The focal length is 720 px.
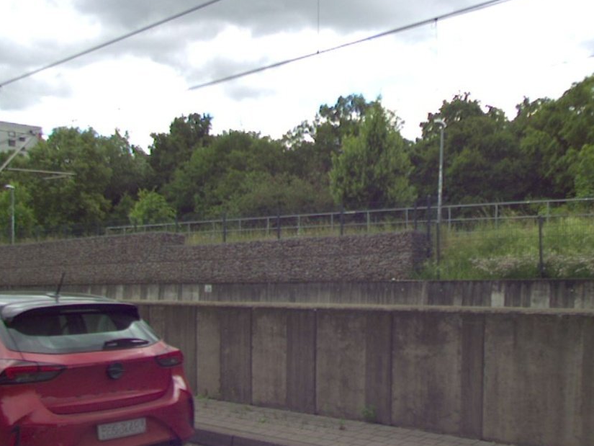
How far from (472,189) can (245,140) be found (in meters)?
22.8

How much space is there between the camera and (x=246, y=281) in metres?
21.0

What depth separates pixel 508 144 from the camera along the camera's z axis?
4466cm

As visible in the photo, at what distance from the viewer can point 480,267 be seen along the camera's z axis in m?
15.9

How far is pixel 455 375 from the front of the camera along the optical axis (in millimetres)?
5816

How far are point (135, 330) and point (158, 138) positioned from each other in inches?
2419

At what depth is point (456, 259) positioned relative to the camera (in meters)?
17.8

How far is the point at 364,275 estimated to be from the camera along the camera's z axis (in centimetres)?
1819

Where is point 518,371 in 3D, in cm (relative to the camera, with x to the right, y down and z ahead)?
(173, 112, 551)

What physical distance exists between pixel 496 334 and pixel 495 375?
31 centimetres

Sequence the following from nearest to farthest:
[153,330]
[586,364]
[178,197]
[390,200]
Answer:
1. [153,330]
2. [586,364]
3. [390,200]
4. [178,197]

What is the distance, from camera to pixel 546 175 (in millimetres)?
48680

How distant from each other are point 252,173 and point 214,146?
24.5 feet

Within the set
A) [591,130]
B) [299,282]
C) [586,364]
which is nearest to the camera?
[586,364]

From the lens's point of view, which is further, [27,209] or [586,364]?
[27,209]

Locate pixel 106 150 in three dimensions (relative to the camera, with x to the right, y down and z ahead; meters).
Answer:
(-16.09, -5.95, 61.92)

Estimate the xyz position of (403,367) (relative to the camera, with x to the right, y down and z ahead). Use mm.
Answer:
(932, 1226, 6203)

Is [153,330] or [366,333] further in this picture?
[366,333]

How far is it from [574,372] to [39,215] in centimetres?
5593

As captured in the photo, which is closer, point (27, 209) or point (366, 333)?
point (366, 333)

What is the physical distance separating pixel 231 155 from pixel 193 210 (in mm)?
6315

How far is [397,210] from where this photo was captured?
28.8 m

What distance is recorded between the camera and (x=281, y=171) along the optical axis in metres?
51.8
